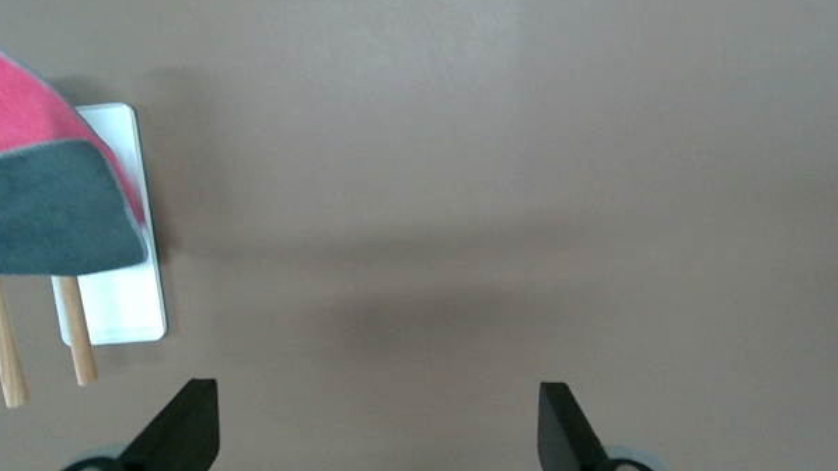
Estimate the sideways and vertical offset of the towel at column 34, row 196 from the gripper's line of sight.
A: 290 mm left, 32 mm up
B: 290 mm left, 32 mm down
C: 290 mm right, 32 mm down
D: 290 mm right, 32 mm up
A
How far does the hand need to go straight ahead to be even with the towel at column 34, row 196?
A: 261 mm
B: 479 mm
A
